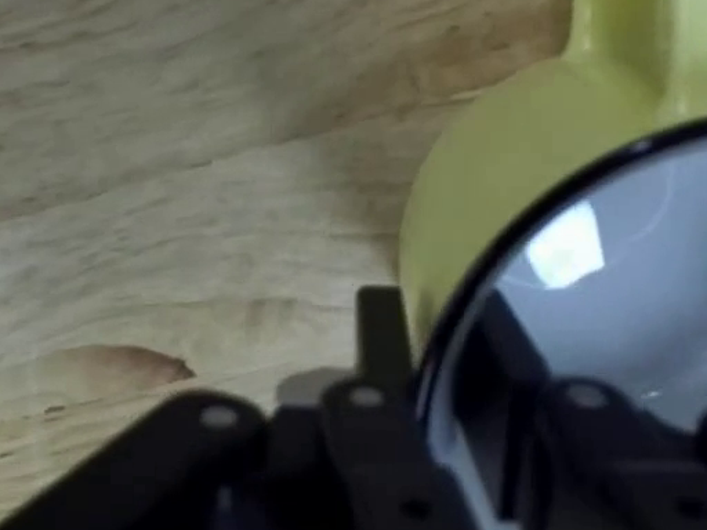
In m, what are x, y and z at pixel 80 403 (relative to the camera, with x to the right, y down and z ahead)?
(-0.069, 0.035, 0.250)

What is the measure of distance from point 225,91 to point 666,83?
0.100 meters

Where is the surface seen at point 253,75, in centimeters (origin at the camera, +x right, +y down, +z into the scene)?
(-2.2, -4.2, 21.9)

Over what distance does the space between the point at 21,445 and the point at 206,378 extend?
0.053 m

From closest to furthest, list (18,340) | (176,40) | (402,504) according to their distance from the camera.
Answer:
1. (402,504)
2. (176,40)
3. (18,340)

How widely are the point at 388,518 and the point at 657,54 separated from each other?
0.094 m

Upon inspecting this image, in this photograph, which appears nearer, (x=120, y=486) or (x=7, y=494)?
(x=120, y=486)

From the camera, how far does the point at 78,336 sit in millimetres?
243

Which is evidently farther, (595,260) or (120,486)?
(595,260)

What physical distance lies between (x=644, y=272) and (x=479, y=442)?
88mm

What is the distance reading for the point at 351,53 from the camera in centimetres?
21.8

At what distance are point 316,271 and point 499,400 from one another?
9.6 cm

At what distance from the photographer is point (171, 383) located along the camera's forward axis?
9.75 inches

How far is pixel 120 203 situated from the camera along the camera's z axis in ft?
0.754

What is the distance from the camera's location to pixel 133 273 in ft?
0.776

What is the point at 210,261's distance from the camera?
23.5cm

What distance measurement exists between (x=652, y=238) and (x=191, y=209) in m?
0.102

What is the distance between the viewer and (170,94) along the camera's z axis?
221 millimetres

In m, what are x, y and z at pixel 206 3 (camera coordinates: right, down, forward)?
(-0.032, -0.056, 0.213)

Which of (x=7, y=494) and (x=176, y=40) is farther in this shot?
(x=7, y=494)

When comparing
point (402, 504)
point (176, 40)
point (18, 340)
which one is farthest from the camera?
point (18, 340)

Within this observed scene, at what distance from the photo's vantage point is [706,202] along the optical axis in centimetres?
22.0

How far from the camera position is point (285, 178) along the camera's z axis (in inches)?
8.97
